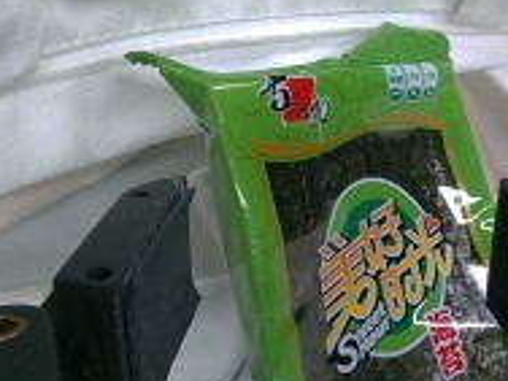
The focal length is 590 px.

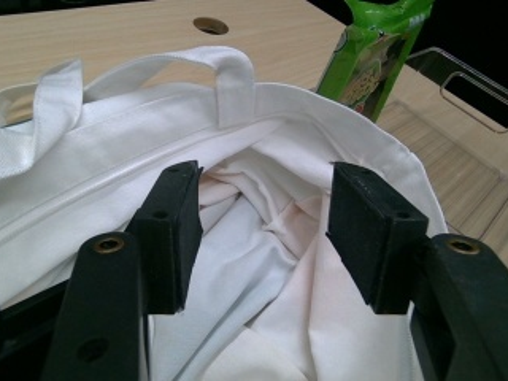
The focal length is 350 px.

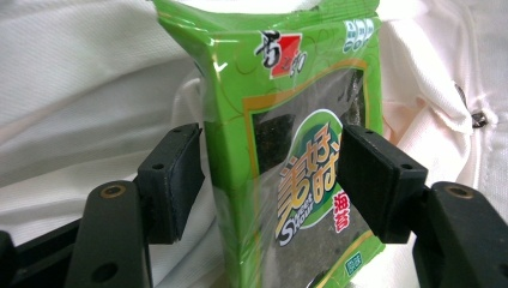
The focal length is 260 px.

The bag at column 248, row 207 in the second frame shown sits 26.0 cm from the camera.
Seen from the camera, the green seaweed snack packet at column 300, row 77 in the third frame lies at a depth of 8.4 cm.
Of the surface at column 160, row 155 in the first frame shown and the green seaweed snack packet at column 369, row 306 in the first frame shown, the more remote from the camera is the surface at column 160, row 155 in the first frame shown.
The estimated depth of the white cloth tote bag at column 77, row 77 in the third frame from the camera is 7.4 cm.
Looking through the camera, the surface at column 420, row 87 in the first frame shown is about 17.7 cm away.
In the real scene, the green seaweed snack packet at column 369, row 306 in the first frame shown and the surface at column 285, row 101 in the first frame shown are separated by 6.0 cm, point to point.
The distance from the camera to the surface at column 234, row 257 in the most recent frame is 8.2 cm.
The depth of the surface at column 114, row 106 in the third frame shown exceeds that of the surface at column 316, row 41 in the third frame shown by 3.3 cm.
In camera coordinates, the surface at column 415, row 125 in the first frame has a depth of 17.9 cm.
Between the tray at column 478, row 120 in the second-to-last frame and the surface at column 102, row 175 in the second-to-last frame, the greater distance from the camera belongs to the tray at column 478, row 120 in the second-to-last frame.
